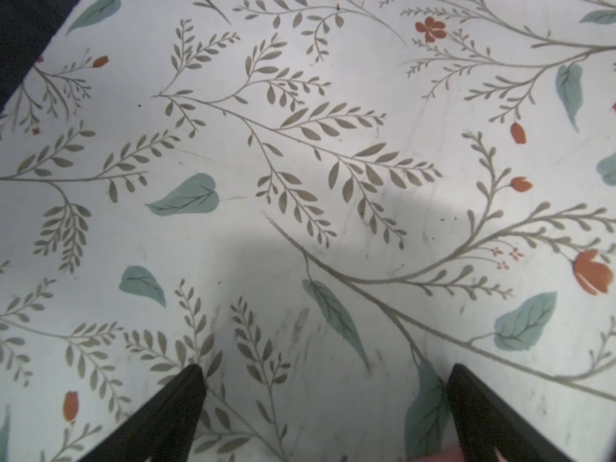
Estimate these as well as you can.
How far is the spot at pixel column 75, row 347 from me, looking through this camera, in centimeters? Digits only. 11.1
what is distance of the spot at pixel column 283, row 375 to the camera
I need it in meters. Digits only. 0.101
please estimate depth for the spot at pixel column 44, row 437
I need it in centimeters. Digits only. 10.5
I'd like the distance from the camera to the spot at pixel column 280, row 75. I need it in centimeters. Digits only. 12.9
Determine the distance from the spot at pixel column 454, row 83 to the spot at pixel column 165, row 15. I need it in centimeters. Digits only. 15.4
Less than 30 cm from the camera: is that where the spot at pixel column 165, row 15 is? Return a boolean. true
